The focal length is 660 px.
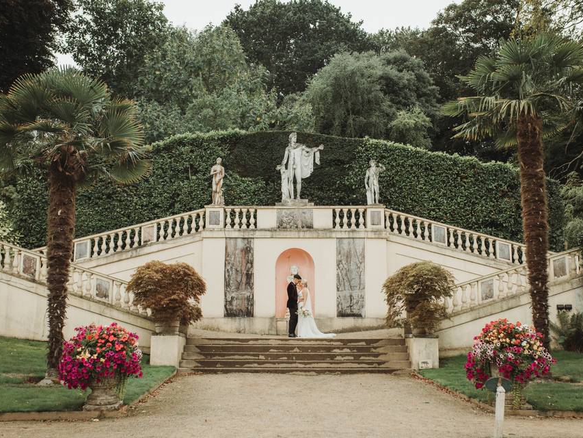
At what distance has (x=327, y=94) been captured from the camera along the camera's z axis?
34814 millimetres

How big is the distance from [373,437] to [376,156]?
1798 cm

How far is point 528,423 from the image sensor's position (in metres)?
10.3

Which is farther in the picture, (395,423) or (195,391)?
(195,391)

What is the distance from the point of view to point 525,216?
14.1 m

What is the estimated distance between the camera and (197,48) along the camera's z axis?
36060 millimetres

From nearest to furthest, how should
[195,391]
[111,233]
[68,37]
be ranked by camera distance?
[195,391], [111,233], [68,37]

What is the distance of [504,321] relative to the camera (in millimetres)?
11260

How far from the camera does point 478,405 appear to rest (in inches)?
454

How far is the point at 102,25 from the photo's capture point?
125 ft

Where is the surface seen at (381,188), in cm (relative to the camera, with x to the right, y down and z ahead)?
(348, -118, 2570)

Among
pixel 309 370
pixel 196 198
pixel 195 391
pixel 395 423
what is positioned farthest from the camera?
pixel 196 198

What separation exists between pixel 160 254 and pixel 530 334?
13.3m

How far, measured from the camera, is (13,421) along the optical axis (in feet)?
33.1

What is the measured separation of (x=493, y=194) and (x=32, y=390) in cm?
1892

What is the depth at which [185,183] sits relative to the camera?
25685 mm

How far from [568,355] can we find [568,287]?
2.27 m

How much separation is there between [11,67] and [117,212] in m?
10.1

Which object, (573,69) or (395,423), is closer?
(395,423)

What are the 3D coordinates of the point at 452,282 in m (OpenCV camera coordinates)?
(3.79, 1.51, 15.58)

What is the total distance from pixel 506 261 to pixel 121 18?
27207 millimetres

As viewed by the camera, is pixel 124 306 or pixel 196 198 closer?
pixel 124 306

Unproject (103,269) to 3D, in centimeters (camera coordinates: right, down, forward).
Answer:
(-599, 162, 2103)
